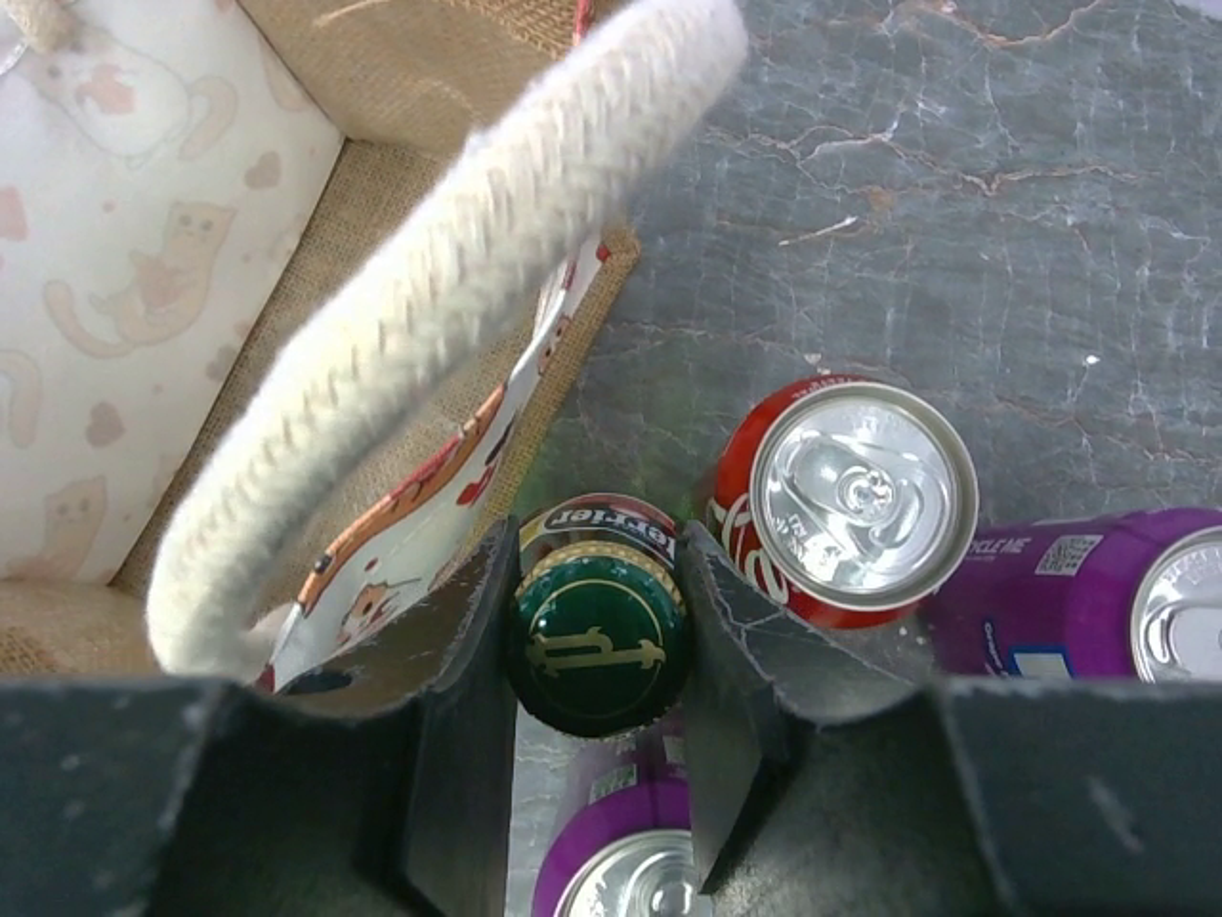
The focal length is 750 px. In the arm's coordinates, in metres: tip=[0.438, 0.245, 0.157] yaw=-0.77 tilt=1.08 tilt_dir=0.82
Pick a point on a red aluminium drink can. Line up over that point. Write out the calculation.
Red aluminium drink can: at (846, 491)
Spot straight below the gripper: (601, 545)
Error right in the picture ≈ 0.056 m
Error up in the picture ≈ 0.014 m
Picture right, in the arm's axes = (cos(yaw), sin(yaw)) = (cos(-0.77), sin(-0.77)) = (0.718, -0.696)
Picture up, in the arm's axes = (-sin(yaw), cos(yaw)) = (0.696, 0.718)
Move = error right × picture right + error up × picture up = 0.056 × (0.718, -0.696) + 0.014 × (0.696, 0.718) = (0.050, -0.029) m
New position = tip + move = (0.438, 0.245) + (0.050, -0.029) = (0.488, 0.216) m
Length of the move = √(0.050² + (-0.029)²) = 0.058 m
Lined up before the move (within 0.02 m)? 0.058 ≥ 0.02, so no
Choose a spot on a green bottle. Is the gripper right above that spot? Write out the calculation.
Green bottle: at (600, 631)
Spot straight below the gripper: (601, 545)
Error right in the picture ≈ 0.000 m
Error up in the picture ≈ -0.015 m
Picture right, in the arm's axes = (cos(yaw), sin(yaw)) = (cos(-0.77), sin(-0.77)) = (0.718, -0.696)
Picture up, in the arm's axes = (-sin(yaw), cos(yaw)) = (0.696, 0.718)
Move = error right × picture right + error up × picture up = 0.000 × (0.718, -0.696) + (-0.015) × (0.696, 0.718) = (-0.010, -0.011) m
New position = tip + move = (0.438, 0.245) + (-0.010, -0.011) = (0.428, 0.234) m
Length of the move = √((-0.010)² + (-0.011)²) = 0.015 m
Lined up (within 0.02 m)? 0.015 < 0.02, so yes
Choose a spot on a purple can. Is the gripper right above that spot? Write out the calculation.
Purple can: at (1110, 597)
Spot straight below the gripper: (601, 545)
Error right in the picture ≈ 0.120 m
Error up in the picture ≈ -0.010 m
Picture right, in the arm's axes = (cos(yaw), sin(yaw)) = (cos(-0.77), sin(-0.77)) = (0.718, -0.696)
Picture up, in the arm's axes = (-sin(yaw), cos(yaw)) = (0.696, 0.718)
Move = error right × picture right + error up × picture up = 0.120 × (0.718, -0.696) + (-0.010) × (0.696, 0.718) = (0.079, -0.091) m
New position = tip + move = (0.438, 0.245) + (0.079, -0.091) = (0.517, 0.154) m
Length of the move = √(0.079² + (-0.091)²) = 0.121 m
Lined up (within 0.02 m)? 0.121 ≥ 0.02, so no
